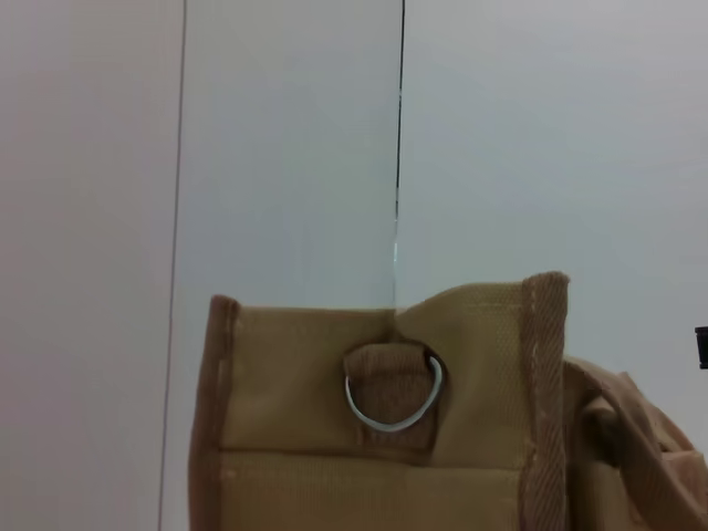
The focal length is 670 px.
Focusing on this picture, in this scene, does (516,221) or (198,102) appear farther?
(516,221)

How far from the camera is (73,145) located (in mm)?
521

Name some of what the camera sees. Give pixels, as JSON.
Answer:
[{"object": "metal D-ring", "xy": [393, 402]}]

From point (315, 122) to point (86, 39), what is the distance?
1.084 ft

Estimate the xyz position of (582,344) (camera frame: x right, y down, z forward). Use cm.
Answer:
(28.4, 9.2, 81.8)

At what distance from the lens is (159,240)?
59.2 cm

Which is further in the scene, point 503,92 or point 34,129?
point 503,92

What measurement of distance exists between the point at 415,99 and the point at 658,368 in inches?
18.89

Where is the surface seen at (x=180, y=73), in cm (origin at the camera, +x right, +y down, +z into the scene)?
(-15.0, -17.7, 61.3)

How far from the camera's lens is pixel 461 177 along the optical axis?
0.92 m

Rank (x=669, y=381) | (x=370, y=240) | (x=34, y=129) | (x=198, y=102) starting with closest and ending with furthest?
(x=34, y=129), (x=198, y=102), (x=669, y=381), (x=370, y=240)

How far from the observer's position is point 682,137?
0.79 meters

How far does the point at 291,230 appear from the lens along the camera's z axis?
30.27 inches

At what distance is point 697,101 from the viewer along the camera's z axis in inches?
30.96

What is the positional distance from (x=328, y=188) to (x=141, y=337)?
1.132 ft

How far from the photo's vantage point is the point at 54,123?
1.665 ft

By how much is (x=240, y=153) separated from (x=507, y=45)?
422 millimetres

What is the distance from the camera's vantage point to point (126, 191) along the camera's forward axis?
1.840ft
